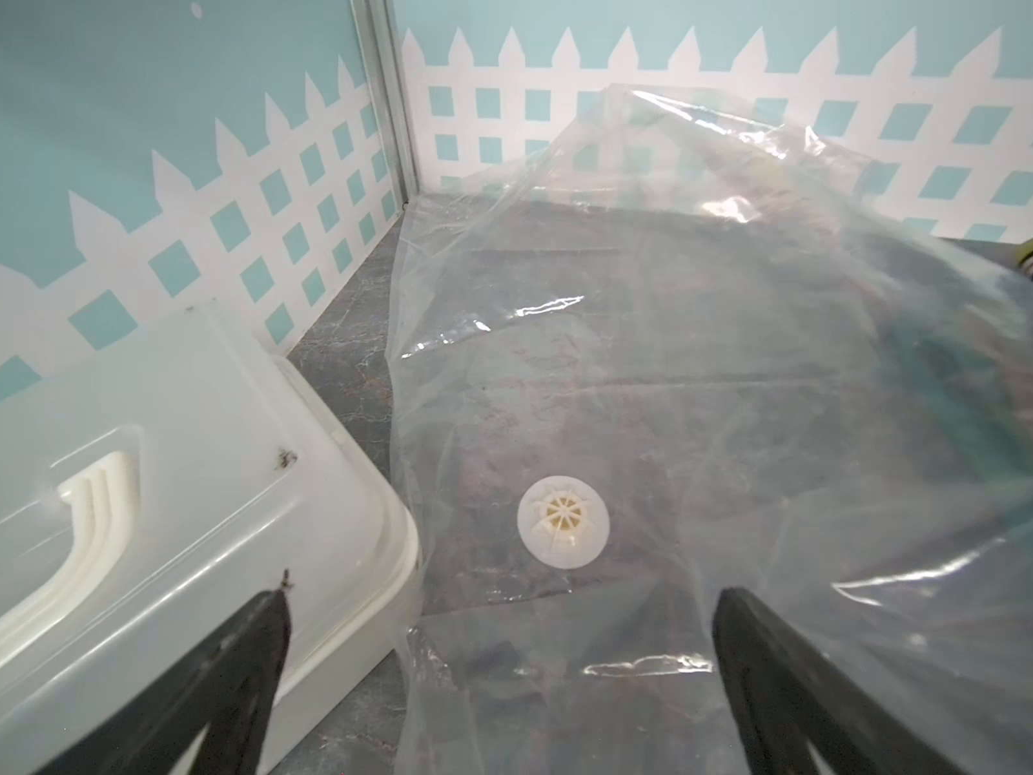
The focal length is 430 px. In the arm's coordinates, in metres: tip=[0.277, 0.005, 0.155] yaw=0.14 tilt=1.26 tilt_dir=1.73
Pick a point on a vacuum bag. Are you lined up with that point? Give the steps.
Vacuum bag: pixel (708, 403)
Spot straight below the gripper: (514, 736)
Error right in the image ≈ 0.148 m
Error up in the image ≈ 0.179 m
Image right, in the arm's axes = (cos(yaw), sin(yaw)) = (cos(0.14), sin(0.14)) = (0.990, 0.140)
Image up, in the arm's axes = (-sin(yaw), cos(yaw)) = (-0.140, 0.990)
Move = error right × image right + error up × image up = 0.148 × (0.990, 0.140) + 0.179 × (-0.140, 0.990) = (0.121, 0.198) m
Goal = tip + move = (0.277, 0.005) + (0.121, 0.198) = (0.398, 0.203) m
Distance to move = √(0.121² + 0.198²) = 0.232 m
Lined up (within 0.02 m)? 0.232 ≥ 0.02, so no
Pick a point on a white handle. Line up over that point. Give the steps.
White handle: pixel (103, 513)
Spot straight below the gripper: (514, 736)
Error right in the image ≈ -0.122 m
Error up in the image ≈ 0.036 m
Image right, in the arm's axes = (cos(yaw), sin(yaw)) = (cos(0.14), sin(0.14)) = (0.990, 0.140)
Image up, in the arm's axes = (-sin(yaw), cos(yaw)) = (-0.140, 0.990)
Move = error right × image right + error up × image up = -0.122 × (0.990, 0.140) + 0.036 × (-0.140, 0.990) = (-0.126, 0.019) m
Goal = tip + move = (0.277, 0.005) + (-0.126, 0.019) = (0.151, 0.024) m
Distance to move = √((-0.126)² + 0.019²) = 0.127 m
Lined up to begin with (within 0.02 m)? 0.127 ≥ 0.02, so no
